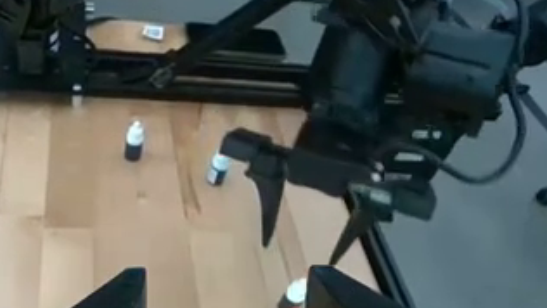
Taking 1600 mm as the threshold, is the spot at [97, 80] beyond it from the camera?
No
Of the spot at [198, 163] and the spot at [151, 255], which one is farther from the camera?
The spot at [198, 163]
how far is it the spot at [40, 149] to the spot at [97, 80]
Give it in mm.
Approximately 128 mm
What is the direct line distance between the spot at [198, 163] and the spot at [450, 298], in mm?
Approximately 1240 mm
